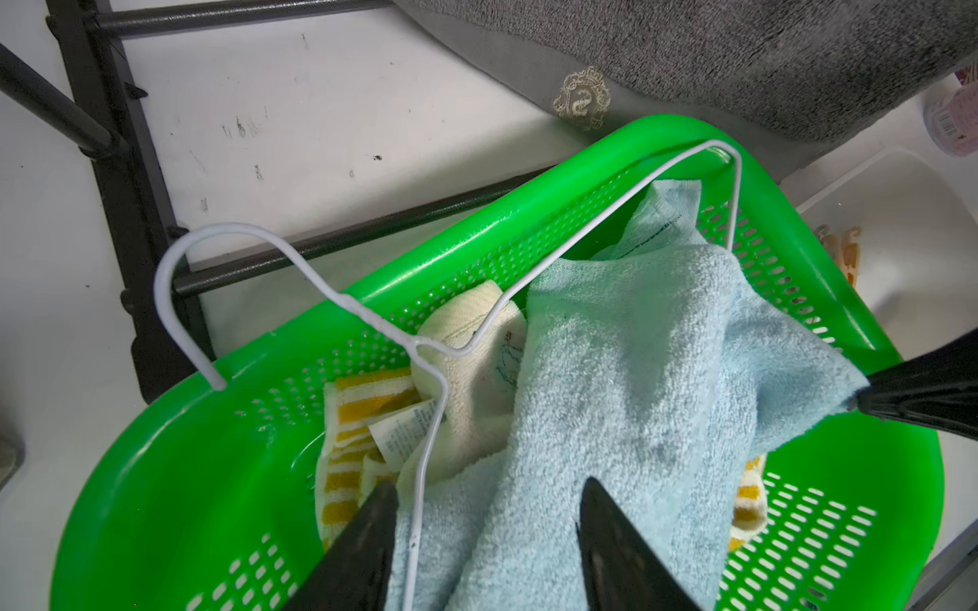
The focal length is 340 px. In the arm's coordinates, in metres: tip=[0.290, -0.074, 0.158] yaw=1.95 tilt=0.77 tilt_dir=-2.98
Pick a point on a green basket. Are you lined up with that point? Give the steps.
Green basket: at (191, 527)
Spot straight below the gripper: (458, 460)
Gap right in the image ≈ -0.108 m
Gap up in the image ≈ -0.024 m
Image right, in the arm's axes = (cos(yaw), sin(yaw)) = (cos(1.95), sin(1.95)) = (-0.370, 0.929)
Image up, in the arm's axes = (-sin(yaw), cos(yaw)) = (-0.929, -0.370)
Move = gap right × image right + gap up × image up = -0.108 × (-0.370, 0.929) + (-0.024) × (-0.929, -0.370) = (0.062, -0.091) m
New position = tip + move = (0.290, -0.074) + (0.062, -0.091) = (0.352, -0.165) m
Distance to move = √(0.062² + (-0.091)²) = 0.110 m
Lined up (within 0.02 m)? 0.110 ≥ 0.02, so no
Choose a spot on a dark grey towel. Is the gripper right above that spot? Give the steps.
Dark grey towel: at (789, 71)
Spot straight below the gripper: (458, 460)
Gap right in the image ≈ 0.206 m
Gap up in the image ≈ 0.216 m
Image right, in the arm's axes = (cos(yaw), sin(yaw)) = (cos(1.95), sin(1.95)) = (-0.370, 0.929)
Image up, in the arm's axes = (-sin(yaw), cos(yaw)) = (-0.929, -0.370)
Move = gap right × image right + gap up × image up = 0.206 × (-0.370, 0.929) + 0.216 × (-0.929, -0.370) = (-0.277, 0.111) m
New position = tip + move = (0.290, -0.074) + (-0.277, 0.111) = (0.013, 0.037) m
Distance to move = √((-0.277)² + 0.111²) = 0.298 m
Lined up (within 0.02 m)? 0.298 ≥ 0.02, so no
